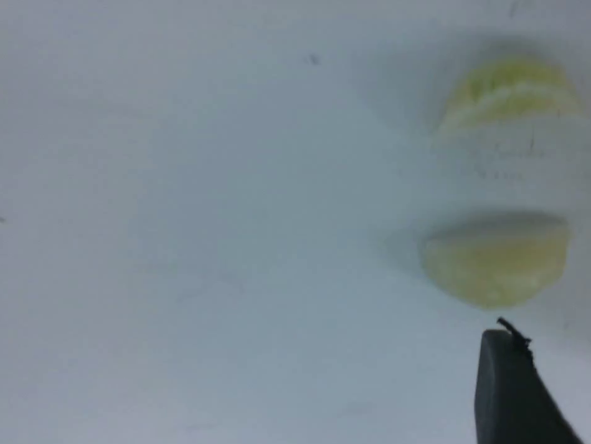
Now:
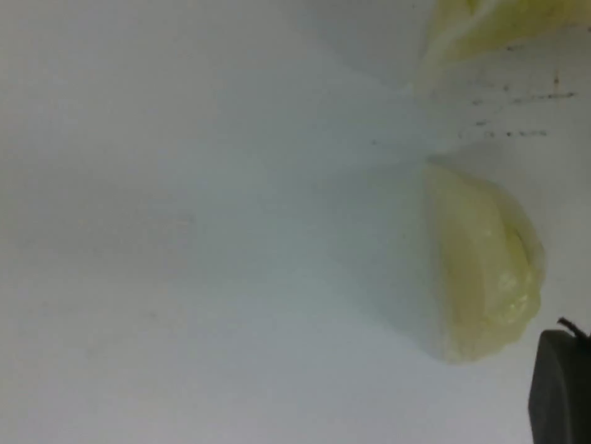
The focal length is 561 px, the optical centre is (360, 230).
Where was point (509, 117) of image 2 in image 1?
[497, 166]
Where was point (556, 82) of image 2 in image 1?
[532, 144]
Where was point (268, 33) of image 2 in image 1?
[333, 95]
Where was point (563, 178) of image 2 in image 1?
[533, 212]
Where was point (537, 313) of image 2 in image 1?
[508, 308]
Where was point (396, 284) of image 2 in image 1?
[408, 278]
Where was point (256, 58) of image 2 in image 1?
[323, 112]
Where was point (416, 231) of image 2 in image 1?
[425, 241]
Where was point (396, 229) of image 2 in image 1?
[411, 239]
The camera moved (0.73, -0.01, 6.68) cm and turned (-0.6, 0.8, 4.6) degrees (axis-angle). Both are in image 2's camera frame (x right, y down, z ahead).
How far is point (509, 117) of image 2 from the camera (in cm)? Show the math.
Same point in image 1: (497, 166)
Lens distortion: small
Corrected for the turn = (497, 166) rotated by (0.6, -0.8, -4.6) degrees = (483, 150)
Shift in y = 150 - 117 = 33 px
Pixels from centre = 150 - 230 = -80 px
Depth = (focal length · move down - pixels from centre · move ahead) / shift = (561 · (-0.01) - (-80) · 6.68) / 33 = (-5.61 - (-534.4)) / 33 = 528.79 / 33 = 16.0 cm
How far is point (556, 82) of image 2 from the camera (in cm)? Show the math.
Same point in image 1: (532, 144)
Lens distortion: small
Corrected for the turn = (532, 144) rotated by (0.6, -0.8, -4.6) degrees = (516, 125)
Shift in y = 125 - 82 = 43 px
Pixels from centre = 125 - 230 = -105 px
Depth = (focal length · move down - pixels from centre · move ahead) / shift = (561 · (-0.01) - (-105) · 6.68) / 43 = (-5.61 - (-701.4)) / 43 = 695.79 / 43 = 16.2 cm
